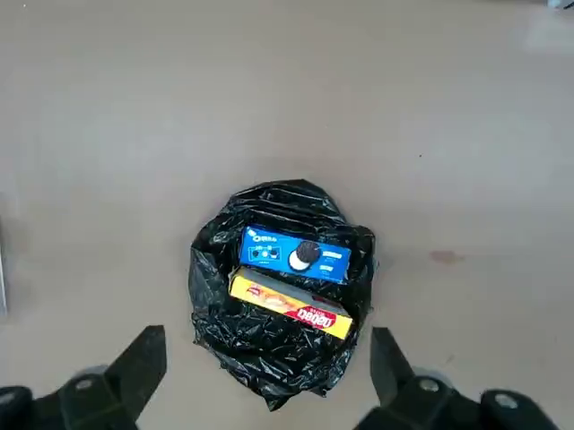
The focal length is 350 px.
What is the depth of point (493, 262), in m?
0.649
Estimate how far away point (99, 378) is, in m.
0.100
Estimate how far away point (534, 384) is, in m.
0.683
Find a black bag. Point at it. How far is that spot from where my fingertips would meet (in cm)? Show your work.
Where the fingertips would meet: at (270, 332), depth ≈ 15.6 cm
Black bag: at (278, 356), depth ≈ 63.6 cm
Ahead = object depth - fingertip depth = 63.6 - 15.6 = 48.0 cm
Right of the fingertips ≈ -1.0 cm
Down from the fingertips ≈ 19.9 cm
Total distance = √(ahead² + right² + down²) = √(48.0² + (-1.0)² + 19.9²) = 52.0 cm
